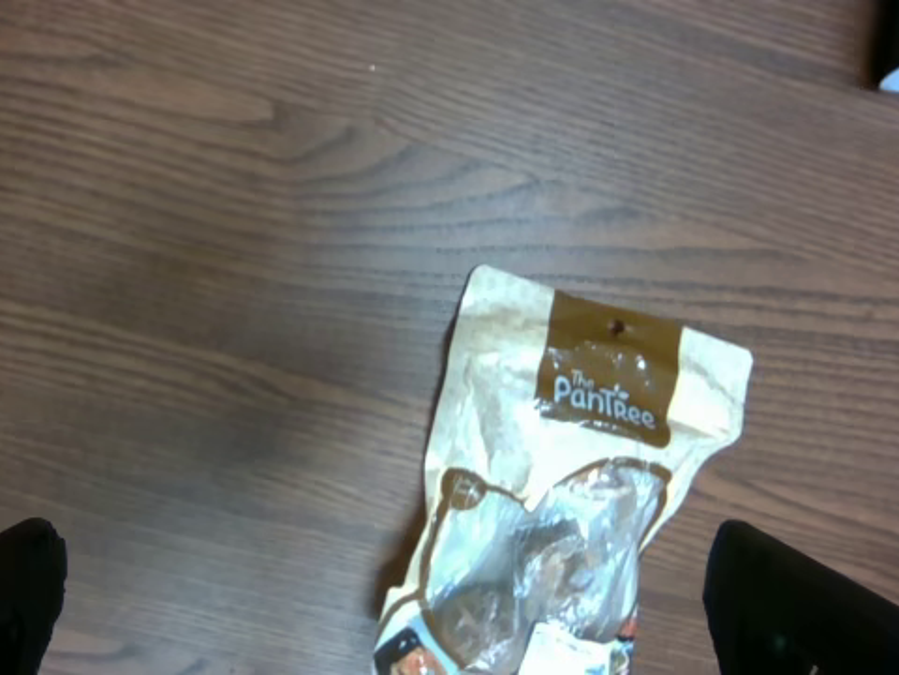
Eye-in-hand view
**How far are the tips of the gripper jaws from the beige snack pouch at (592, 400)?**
8.7 inches.

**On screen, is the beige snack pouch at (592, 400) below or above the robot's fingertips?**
Above.

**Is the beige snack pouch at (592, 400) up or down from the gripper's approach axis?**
Down.

